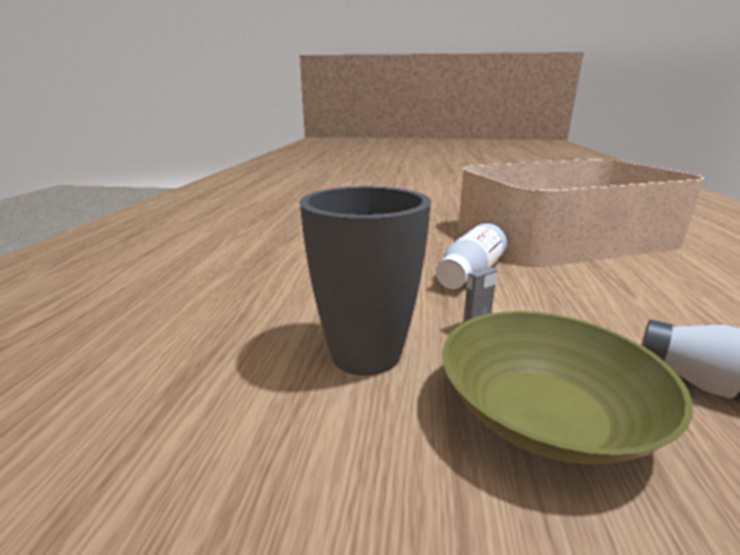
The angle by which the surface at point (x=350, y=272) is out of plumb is 5°.
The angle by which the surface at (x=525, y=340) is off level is 51°.
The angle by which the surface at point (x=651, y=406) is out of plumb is 38°.
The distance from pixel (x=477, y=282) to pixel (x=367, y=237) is 12.1 cm.
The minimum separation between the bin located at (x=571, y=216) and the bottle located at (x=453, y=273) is 0.7 cm.
